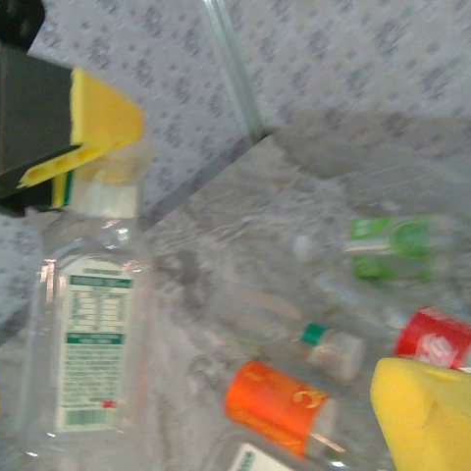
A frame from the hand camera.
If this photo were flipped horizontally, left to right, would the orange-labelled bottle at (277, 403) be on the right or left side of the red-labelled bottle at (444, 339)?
right
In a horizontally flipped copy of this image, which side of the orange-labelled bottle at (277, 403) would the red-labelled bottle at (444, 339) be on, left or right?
left
